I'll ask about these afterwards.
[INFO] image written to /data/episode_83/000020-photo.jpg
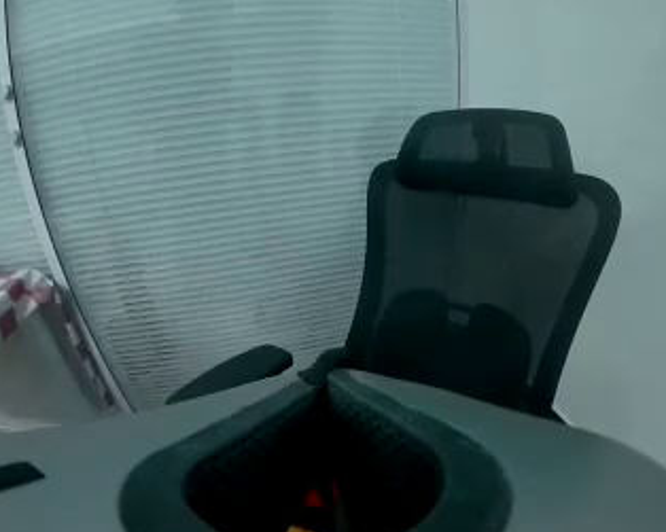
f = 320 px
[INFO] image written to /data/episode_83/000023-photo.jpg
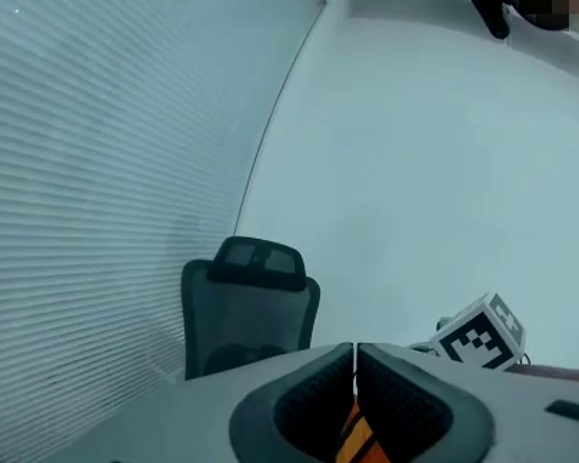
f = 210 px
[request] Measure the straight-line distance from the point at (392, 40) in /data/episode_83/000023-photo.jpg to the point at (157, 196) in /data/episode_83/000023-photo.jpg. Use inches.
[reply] 58.5 inches
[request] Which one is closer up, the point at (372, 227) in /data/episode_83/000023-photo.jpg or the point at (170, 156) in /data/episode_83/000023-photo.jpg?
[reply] the point at (170, 156) in /data/episode_83/000023-photo.jpg
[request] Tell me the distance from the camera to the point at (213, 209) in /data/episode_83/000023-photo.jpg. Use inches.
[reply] 34.8 inches
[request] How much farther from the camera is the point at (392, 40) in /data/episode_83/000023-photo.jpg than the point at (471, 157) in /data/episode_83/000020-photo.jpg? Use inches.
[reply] 15.3 inches
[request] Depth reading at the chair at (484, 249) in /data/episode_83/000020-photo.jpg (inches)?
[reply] 23.6 inches
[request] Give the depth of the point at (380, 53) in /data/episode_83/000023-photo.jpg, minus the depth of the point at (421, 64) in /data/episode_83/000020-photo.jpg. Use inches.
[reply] 11.5 inches
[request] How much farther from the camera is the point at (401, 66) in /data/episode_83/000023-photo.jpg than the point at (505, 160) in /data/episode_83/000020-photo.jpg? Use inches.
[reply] 15.2 inches
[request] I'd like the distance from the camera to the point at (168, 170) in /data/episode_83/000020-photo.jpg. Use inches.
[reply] 25.9 inches
